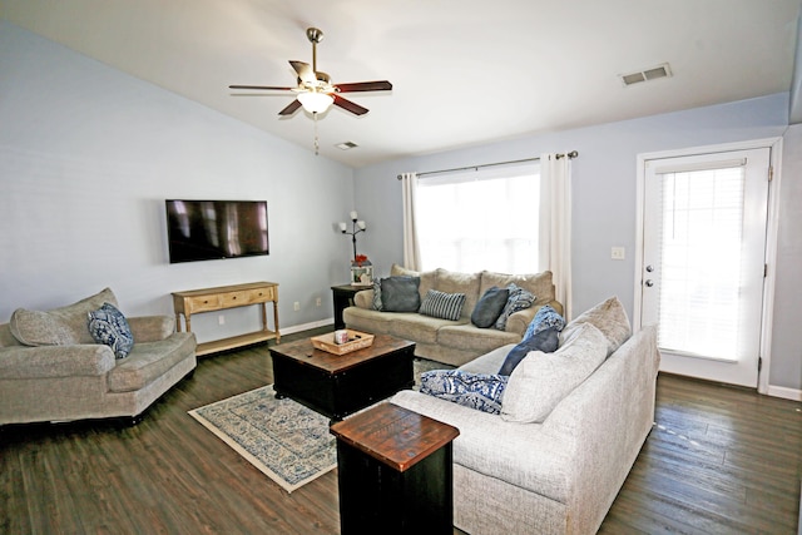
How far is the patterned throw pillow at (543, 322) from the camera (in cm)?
250.4
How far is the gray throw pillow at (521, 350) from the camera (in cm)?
221.5
